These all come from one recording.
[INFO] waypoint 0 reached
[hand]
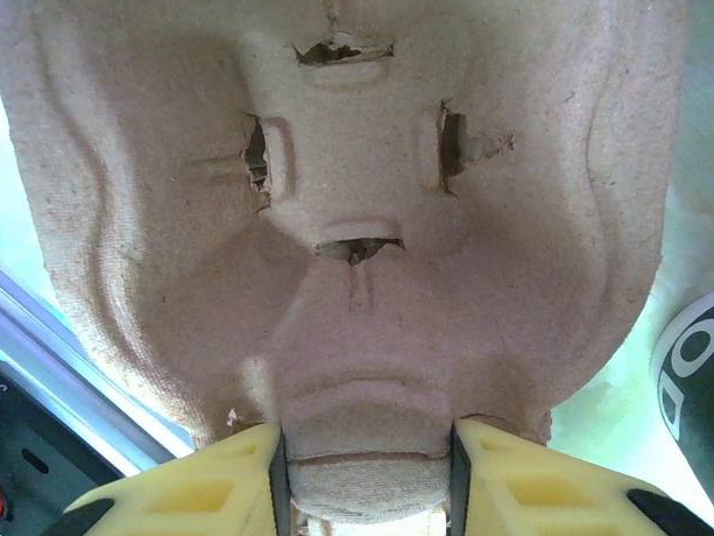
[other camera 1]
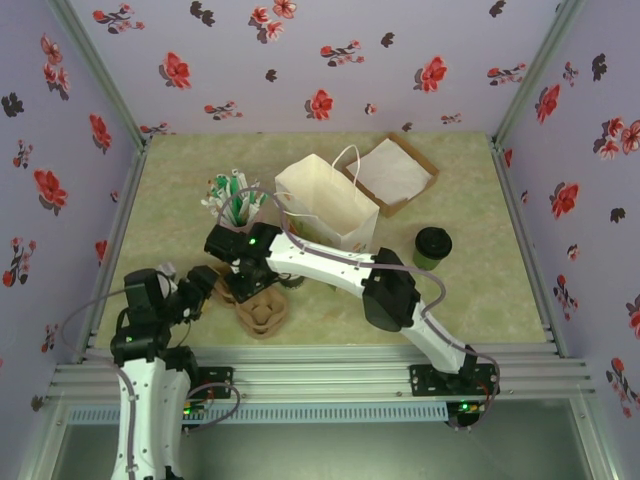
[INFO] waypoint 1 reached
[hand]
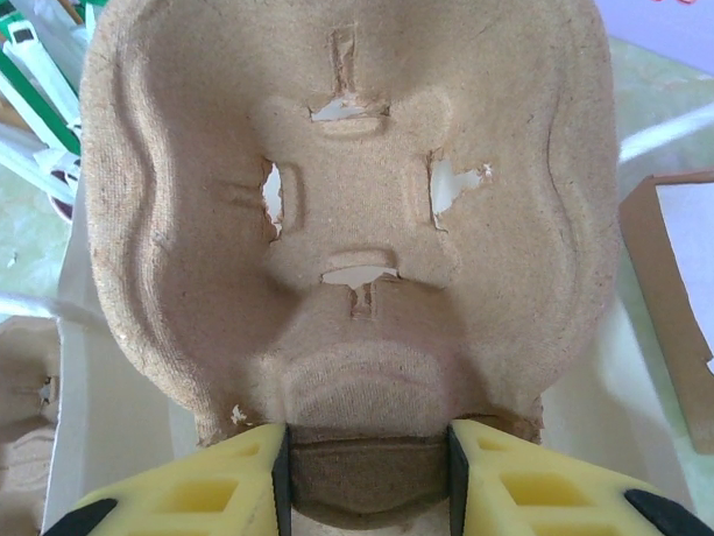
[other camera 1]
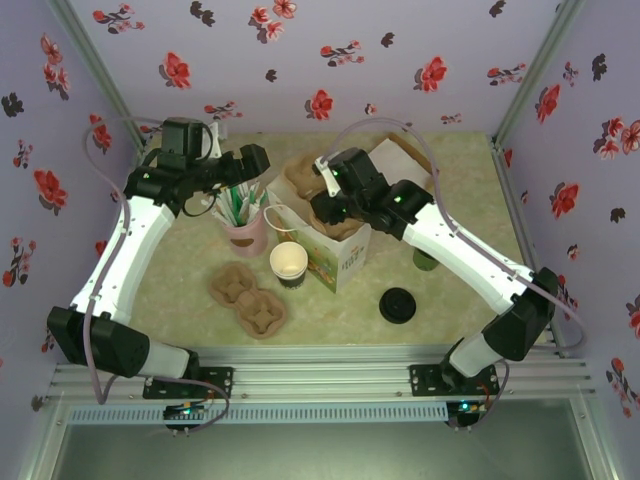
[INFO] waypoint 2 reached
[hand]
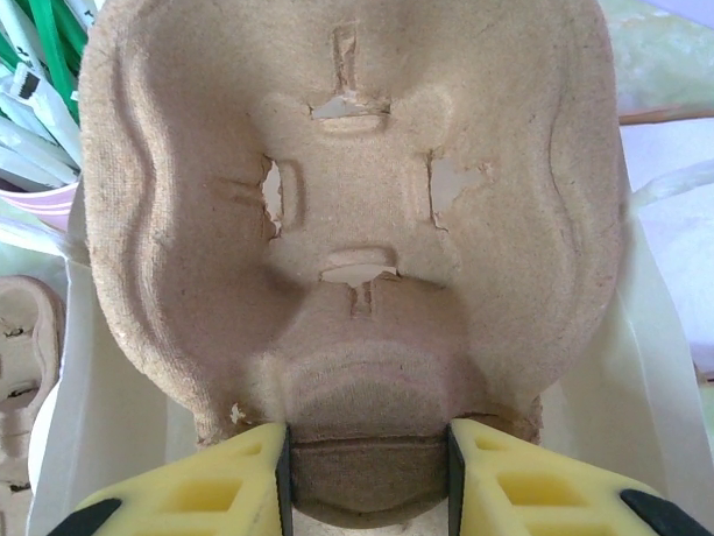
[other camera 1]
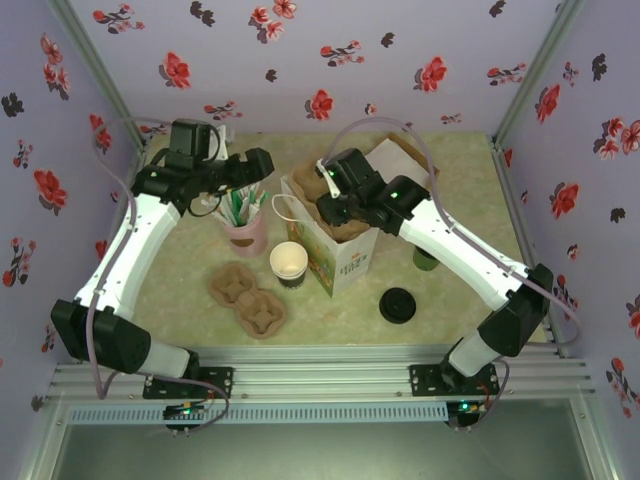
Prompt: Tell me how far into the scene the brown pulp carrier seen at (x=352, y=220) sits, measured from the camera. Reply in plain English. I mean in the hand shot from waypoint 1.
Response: Close to 0.119 m.

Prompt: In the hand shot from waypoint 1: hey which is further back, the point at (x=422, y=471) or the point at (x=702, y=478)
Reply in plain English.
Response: It would be the point at (x=702, y=478).

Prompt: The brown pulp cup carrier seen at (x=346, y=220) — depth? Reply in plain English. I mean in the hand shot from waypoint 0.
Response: Depth: 0.115 m.

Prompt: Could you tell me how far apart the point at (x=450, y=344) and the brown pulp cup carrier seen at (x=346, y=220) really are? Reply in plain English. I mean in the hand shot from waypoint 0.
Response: Looks like 0.043 m.

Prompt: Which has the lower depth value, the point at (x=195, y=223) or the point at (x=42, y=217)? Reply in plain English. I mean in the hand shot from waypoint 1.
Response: Pretty sure it's the point at (x=195, y=223).

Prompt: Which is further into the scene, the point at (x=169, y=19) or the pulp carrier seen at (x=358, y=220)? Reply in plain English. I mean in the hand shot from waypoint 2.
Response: Probably the pulp carrier seen at (x=358, y=220).

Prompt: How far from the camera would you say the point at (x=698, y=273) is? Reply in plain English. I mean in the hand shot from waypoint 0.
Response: Its depth is about 0.147 m.

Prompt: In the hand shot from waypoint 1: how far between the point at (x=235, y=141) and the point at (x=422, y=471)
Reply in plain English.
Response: ~0.085 m

